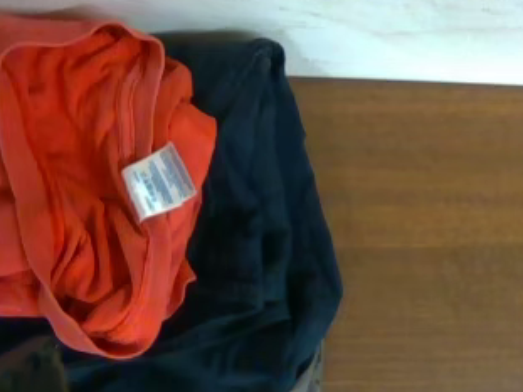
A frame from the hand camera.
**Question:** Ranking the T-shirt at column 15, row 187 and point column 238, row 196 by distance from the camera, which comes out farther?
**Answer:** I'd go with point column 238, row 196.

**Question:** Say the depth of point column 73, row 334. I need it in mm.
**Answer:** Estimated at 305 mm.

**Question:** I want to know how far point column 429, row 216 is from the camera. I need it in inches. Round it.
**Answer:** Roughly 17 in from the viewpoint.

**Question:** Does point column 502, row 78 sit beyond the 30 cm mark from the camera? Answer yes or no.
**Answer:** yes

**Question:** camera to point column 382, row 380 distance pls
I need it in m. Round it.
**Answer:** Roughly 0.40 m.

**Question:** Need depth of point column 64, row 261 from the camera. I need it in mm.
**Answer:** Approximately 305 mm.

